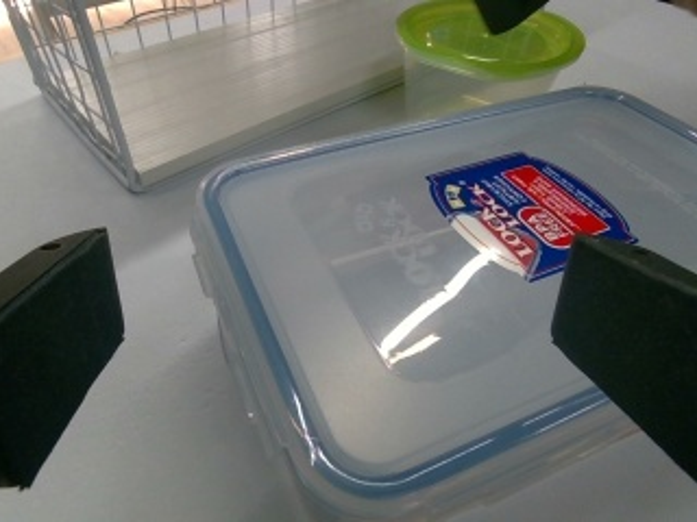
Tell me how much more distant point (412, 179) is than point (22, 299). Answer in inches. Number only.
4.1
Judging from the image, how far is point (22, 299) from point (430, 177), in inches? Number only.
5.2
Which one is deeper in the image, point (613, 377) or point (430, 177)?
point (430, 177)
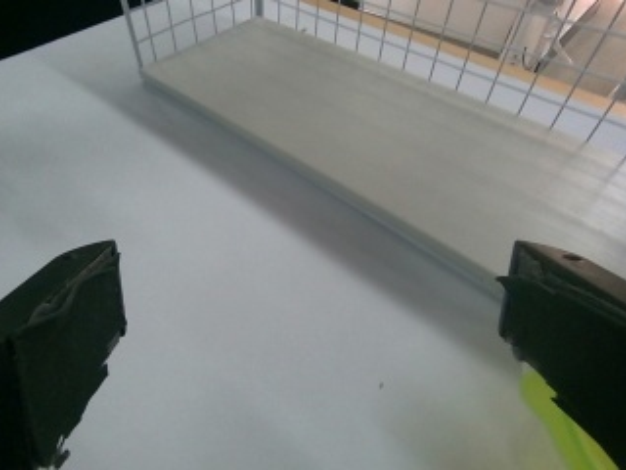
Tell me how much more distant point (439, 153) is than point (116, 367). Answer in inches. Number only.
3.7
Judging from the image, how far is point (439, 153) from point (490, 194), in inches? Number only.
1.8
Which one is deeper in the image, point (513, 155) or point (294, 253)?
point (513, 155)
